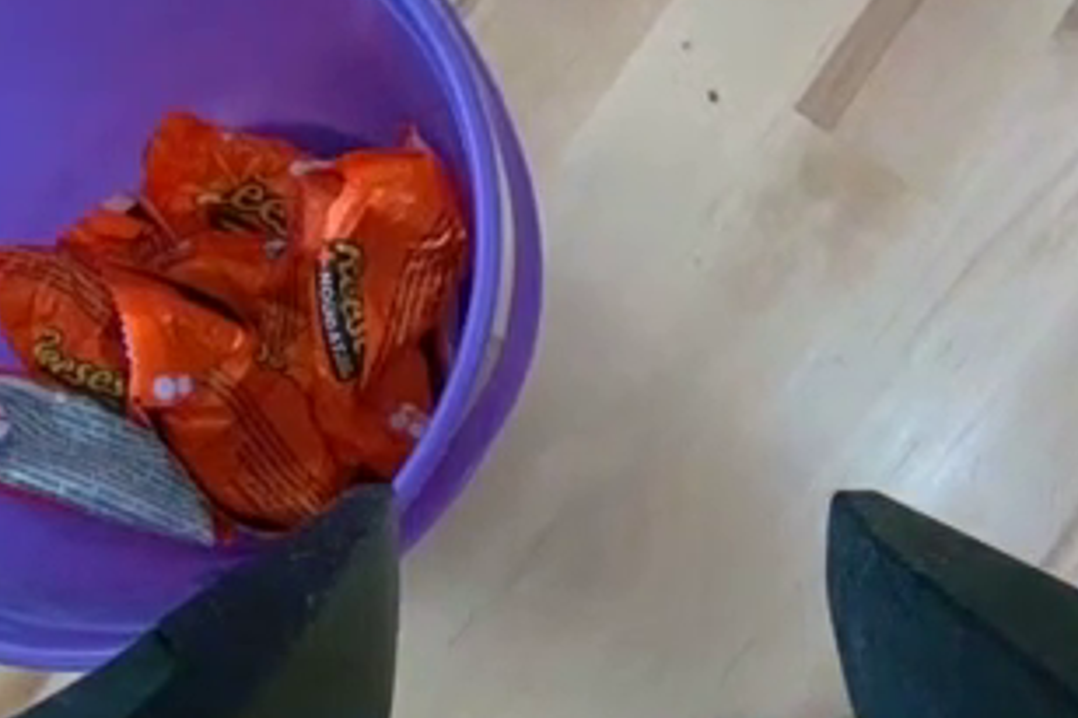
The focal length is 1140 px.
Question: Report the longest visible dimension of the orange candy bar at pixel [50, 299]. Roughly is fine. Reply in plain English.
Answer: My estimate is 4 centimetres.

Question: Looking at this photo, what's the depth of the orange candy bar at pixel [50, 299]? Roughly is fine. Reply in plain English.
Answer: About 26 centimetres.

